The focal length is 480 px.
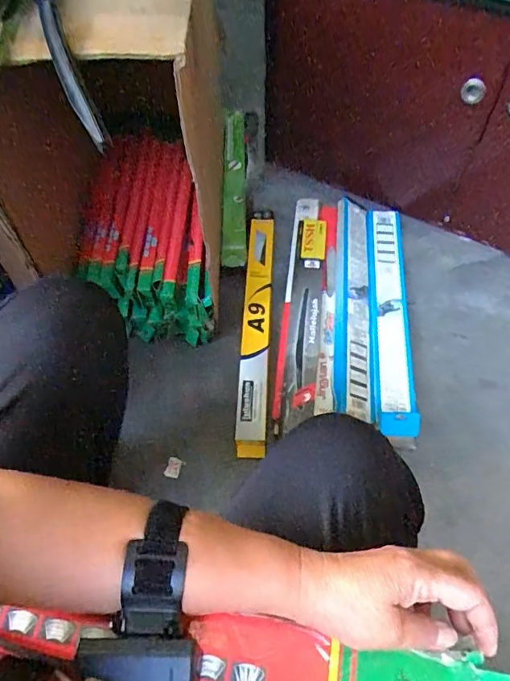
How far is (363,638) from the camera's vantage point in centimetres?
28.8

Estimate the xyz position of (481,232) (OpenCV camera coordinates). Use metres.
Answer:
(0.512, -0.245, 1.092)

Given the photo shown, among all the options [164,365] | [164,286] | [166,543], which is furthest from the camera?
[164,365]

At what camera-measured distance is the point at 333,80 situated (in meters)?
0.894

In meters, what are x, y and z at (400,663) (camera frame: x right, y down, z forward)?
(0.093, 0.206, 0.308)

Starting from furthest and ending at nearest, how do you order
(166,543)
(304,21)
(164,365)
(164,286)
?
(164,365), (164,286), (304,21), (166,543)

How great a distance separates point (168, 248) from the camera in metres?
1.009

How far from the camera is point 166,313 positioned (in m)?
0.897

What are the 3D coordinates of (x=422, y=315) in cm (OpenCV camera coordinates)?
(32.9, -5.0, 94.8)

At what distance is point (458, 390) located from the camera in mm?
866

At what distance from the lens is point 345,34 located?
0.743m

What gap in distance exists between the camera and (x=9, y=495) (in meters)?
0.277

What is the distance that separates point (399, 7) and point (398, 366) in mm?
582

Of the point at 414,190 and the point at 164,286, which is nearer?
the point at 164,286

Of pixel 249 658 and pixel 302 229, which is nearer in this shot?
pixel 249 658

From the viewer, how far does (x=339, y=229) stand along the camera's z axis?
1.003 metres

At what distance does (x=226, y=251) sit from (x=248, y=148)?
0.757ft

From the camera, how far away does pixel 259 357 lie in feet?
3.006

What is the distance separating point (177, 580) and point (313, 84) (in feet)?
2.846

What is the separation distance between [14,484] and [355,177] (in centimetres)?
101.9

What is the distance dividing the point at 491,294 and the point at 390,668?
0.823 meters

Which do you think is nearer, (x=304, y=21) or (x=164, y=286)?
(x=304, y=21)

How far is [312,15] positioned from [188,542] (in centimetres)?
67.7
